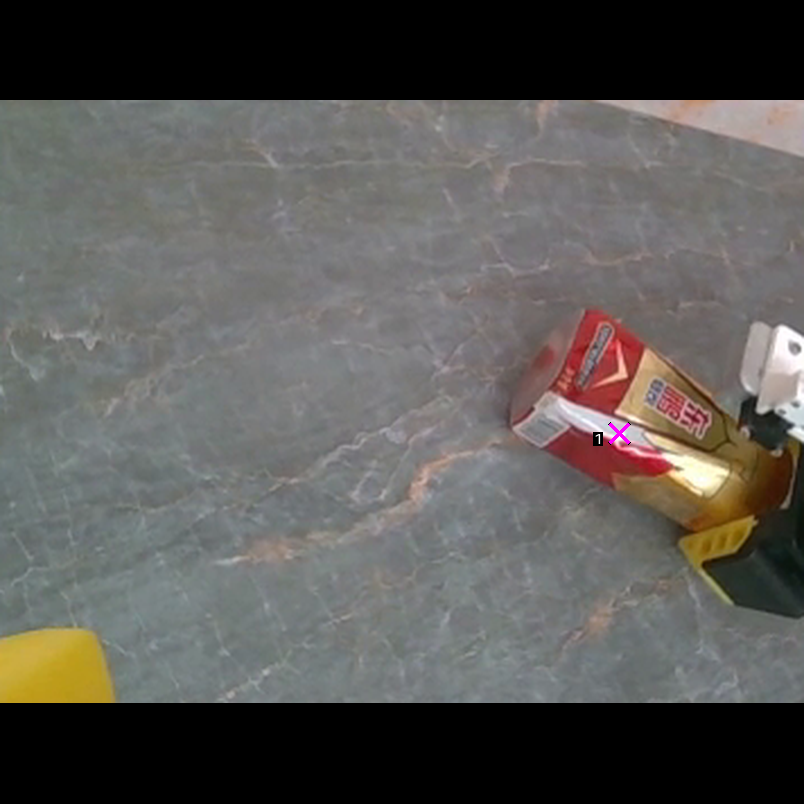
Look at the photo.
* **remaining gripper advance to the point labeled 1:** 30.1cm.
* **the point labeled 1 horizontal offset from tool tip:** Right: 3.4cm.
